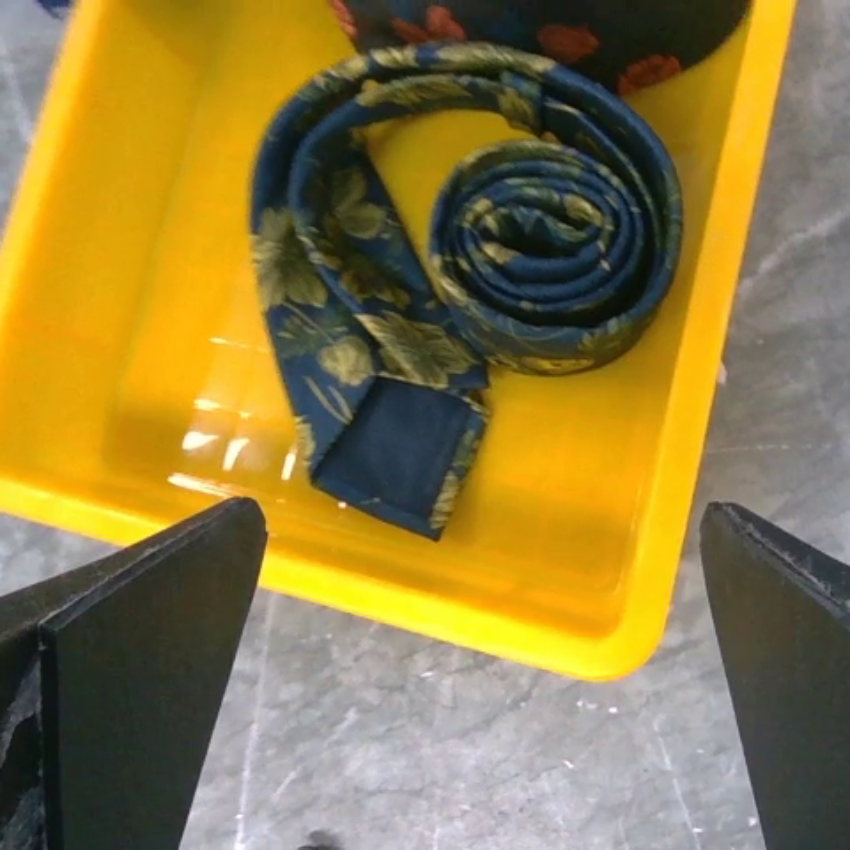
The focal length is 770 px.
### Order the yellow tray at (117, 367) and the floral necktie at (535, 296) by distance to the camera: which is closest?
The floral necktie

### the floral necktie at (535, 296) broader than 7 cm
Yes

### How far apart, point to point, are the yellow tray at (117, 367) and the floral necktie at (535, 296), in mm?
183 mm

